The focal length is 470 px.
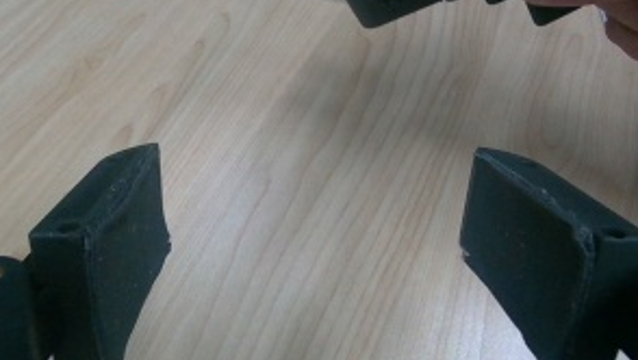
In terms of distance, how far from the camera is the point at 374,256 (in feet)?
0.742

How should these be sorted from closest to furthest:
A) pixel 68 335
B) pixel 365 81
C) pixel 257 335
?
pixel 68 335
pixel 257 335
pixel 365 81

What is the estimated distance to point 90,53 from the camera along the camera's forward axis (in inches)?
12.18

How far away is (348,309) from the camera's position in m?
0.211

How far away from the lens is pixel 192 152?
0.854 ft

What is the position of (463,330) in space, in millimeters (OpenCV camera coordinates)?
(60, 63, 208)

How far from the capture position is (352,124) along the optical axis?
0.273m

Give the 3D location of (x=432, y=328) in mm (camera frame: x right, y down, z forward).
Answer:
(48, 63, 208)

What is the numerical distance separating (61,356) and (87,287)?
1.3cm

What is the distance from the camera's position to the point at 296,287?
216 millimetres

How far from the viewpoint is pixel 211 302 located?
0.693 feet

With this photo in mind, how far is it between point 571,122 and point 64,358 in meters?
0.279

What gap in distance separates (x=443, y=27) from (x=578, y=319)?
0.925 feet

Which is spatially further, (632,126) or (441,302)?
(632,126)

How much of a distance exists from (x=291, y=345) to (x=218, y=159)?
109 mm

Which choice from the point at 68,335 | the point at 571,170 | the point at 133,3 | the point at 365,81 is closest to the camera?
the point at 68,335

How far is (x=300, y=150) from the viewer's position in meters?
0.262

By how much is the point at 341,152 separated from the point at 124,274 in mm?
191

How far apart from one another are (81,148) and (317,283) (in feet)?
0.518

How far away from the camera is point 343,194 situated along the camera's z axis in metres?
0.246

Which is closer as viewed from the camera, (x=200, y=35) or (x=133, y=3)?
(x=200, y=35)

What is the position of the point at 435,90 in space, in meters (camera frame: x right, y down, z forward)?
(0.069, -0.054, 0.290)

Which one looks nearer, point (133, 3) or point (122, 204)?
point (122, 204)
